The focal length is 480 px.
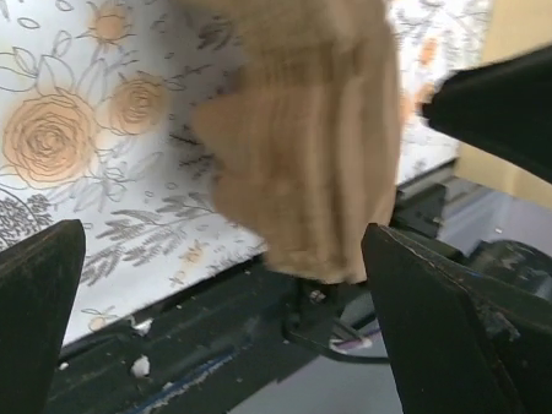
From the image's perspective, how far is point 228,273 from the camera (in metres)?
0.31

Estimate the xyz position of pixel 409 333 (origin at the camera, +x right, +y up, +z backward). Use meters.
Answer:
(0.031, -0.030, -0.120)

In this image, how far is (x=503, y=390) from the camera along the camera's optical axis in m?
0.08

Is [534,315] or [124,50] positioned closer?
[534,315]

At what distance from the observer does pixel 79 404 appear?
26.2cm

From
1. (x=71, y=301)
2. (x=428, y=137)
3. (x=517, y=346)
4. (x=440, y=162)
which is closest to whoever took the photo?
(x=517, y=346)

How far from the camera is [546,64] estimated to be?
5.39 inches

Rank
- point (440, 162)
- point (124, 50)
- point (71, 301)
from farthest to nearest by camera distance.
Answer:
point (440, 162), point (124, 50), point (71, 301)

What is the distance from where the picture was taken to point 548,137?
145 mm

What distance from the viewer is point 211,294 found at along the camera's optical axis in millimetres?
305

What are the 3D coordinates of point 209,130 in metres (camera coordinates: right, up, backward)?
(-0.030, 0.034, -0.212)

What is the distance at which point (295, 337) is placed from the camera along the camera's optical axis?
1.262ft

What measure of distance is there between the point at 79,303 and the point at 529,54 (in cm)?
21.3

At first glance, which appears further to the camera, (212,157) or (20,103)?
(212,157)

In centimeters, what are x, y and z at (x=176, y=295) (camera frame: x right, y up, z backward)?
(-6.0, -5.3, -28.4)

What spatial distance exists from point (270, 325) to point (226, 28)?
21.9 centimetres

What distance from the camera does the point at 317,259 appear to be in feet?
0.62

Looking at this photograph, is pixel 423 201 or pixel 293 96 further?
pixel 423 201

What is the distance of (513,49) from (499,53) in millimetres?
11

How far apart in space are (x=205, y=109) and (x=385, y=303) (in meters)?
0.12

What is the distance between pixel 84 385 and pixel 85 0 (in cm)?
19.9

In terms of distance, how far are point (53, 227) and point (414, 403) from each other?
0.10m

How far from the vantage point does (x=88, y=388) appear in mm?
263
